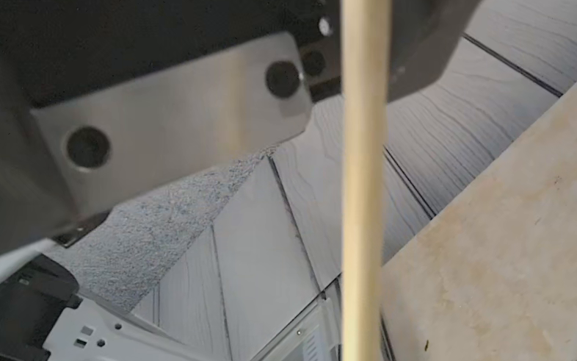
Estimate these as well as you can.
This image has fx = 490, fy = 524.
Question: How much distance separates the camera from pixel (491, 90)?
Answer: 622 mm.

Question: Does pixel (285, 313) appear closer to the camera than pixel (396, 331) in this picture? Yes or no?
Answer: No.

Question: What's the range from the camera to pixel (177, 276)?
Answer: 736 mm.

